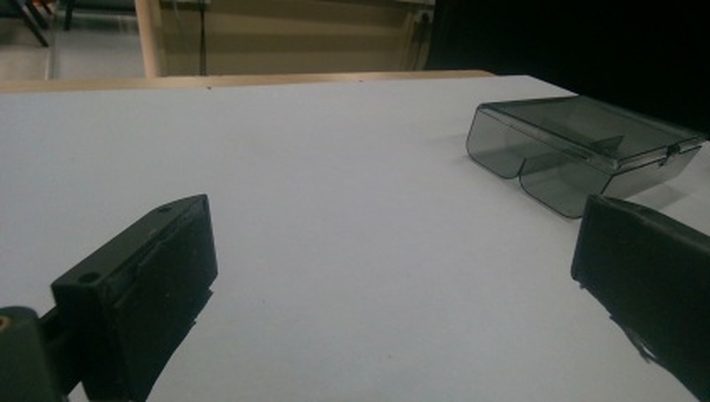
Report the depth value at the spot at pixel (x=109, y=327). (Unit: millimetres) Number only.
54
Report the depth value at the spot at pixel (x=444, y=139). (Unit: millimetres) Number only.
375
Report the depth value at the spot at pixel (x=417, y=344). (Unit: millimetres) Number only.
164
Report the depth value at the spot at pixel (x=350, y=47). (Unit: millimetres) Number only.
1625
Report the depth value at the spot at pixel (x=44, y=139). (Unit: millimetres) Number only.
257
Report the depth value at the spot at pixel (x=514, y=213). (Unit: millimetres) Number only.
272
